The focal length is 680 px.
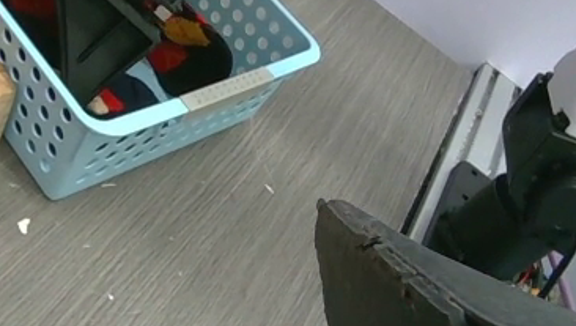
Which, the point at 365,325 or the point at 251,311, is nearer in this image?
the point at 365,325

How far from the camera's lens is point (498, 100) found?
76.3 centimetres

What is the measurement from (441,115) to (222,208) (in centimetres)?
30.5

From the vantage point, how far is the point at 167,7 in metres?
0.378

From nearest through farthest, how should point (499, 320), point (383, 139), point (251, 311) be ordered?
point (499, 320)
point (251, 311)
point (383, 139)

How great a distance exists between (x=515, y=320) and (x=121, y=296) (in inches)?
12.49

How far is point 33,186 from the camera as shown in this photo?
15.14 inches

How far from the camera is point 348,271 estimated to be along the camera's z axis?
0.425ft

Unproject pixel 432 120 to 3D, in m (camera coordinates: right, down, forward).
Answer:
(0.129, -0.040, 0.671)

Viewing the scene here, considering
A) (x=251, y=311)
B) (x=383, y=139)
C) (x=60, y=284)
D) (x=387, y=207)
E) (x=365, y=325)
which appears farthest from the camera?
(x=383, y=139)

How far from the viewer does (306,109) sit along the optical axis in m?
0.578

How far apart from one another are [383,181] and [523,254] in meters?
0.115

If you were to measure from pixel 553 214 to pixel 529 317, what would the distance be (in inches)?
15.69

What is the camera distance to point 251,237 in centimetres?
45.6

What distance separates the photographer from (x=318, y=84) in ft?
2.002

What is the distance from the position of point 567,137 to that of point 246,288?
8.40 inches

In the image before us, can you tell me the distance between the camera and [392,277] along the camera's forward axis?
10.8 cm

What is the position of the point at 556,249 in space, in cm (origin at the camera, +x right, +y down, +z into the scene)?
(17.3, 5.6, 49.4)

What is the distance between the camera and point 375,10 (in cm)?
75.6

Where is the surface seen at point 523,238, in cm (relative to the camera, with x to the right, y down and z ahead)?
(15.3, 5.0, 49.8)

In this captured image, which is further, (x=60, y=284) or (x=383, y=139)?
(x=383, y=139)

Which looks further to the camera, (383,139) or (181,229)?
(383,139)

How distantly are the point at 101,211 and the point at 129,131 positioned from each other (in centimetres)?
8.1
